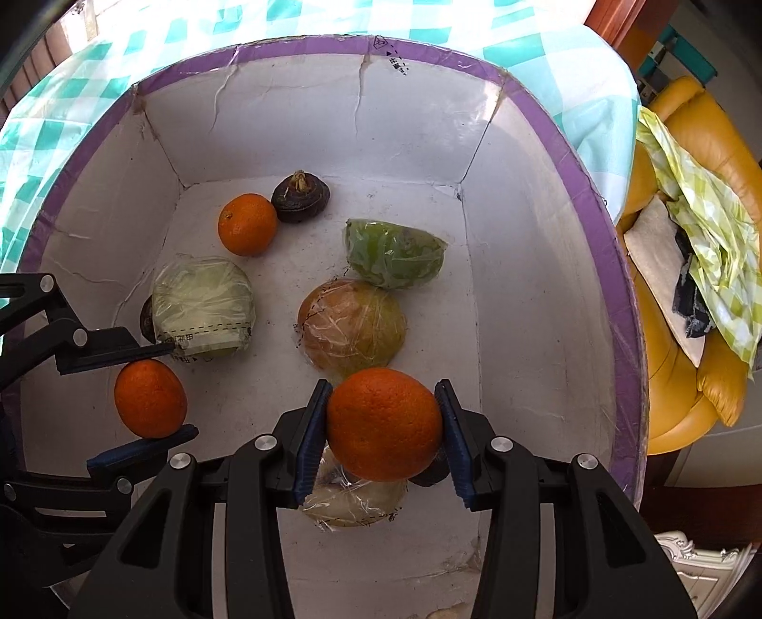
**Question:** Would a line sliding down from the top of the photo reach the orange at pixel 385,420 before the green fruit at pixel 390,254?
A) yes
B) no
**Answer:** B) no

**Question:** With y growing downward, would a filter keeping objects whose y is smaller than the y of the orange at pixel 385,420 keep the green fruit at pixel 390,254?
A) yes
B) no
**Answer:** A) yes

